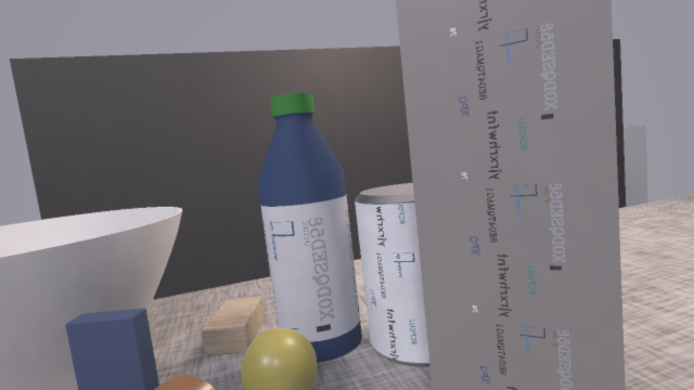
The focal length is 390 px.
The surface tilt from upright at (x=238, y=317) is 90°.
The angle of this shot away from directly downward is 84°.
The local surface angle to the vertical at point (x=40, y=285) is 25°.
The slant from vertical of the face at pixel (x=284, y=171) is 26°.
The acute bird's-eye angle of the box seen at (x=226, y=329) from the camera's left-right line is 90°.
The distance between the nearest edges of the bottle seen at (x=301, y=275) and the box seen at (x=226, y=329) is 2.3 cm.
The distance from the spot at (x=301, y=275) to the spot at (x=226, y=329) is 8.1 cm.
